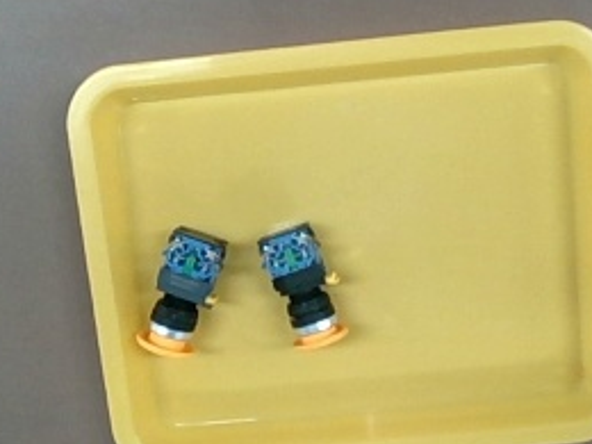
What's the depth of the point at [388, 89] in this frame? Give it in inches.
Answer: 21.7
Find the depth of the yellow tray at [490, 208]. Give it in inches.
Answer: 22.0
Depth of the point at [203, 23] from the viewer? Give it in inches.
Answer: 21.8
